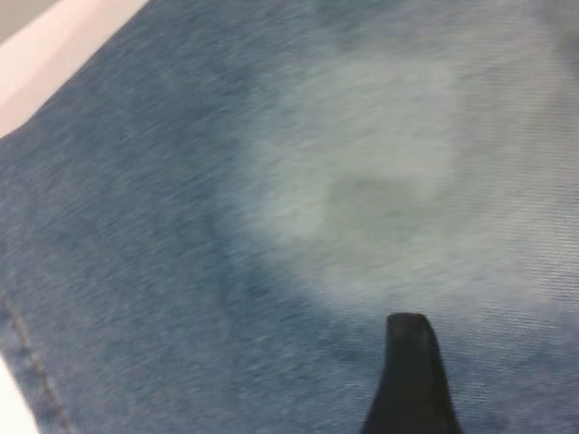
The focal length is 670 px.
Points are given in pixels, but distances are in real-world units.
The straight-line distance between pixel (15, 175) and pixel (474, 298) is 158 millimeters.
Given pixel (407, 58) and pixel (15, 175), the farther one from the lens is pixel (15, 175).
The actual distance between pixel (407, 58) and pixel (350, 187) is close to 41 millimeters.
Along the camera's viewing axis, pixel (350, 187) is 203 millimeters out.
